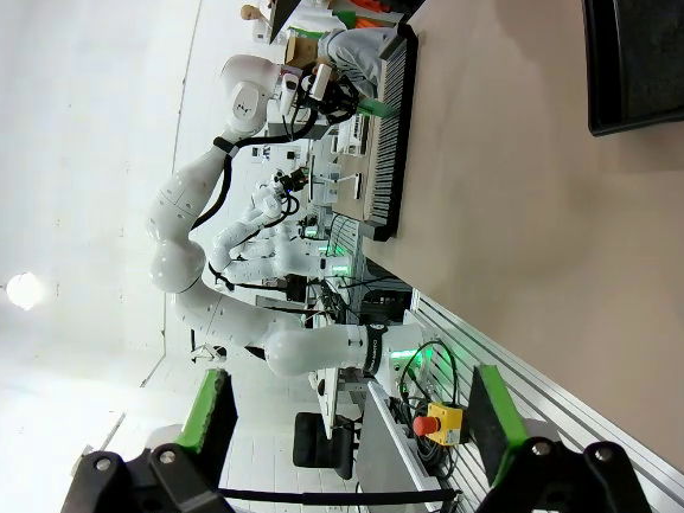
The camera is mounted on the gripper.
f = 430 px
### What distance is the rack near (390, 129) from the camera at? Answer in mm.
934 mm

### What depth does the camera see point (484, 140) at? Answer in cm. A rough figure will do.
53 cm

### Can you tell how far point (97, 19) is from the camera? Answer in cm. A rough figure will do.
436 cm

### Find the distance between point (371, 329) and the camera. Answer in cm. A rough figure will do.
105 cm

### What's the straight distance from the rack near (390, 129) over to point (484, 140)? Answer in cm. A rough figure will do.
44 cm

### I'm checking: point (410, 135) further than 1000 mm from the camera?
no

